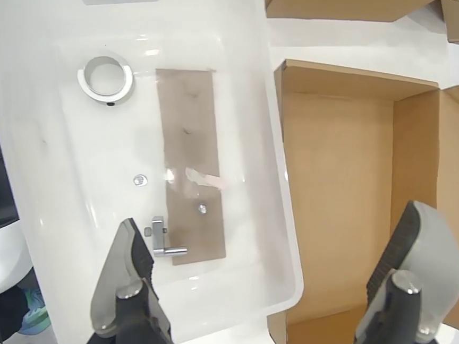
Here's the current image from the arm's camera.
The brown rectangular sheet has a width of 5.8 centimeters.
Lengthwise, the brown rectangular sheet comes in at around 21.4 centimeters.
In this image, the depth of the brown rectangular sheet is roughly 28.1 centimeters.
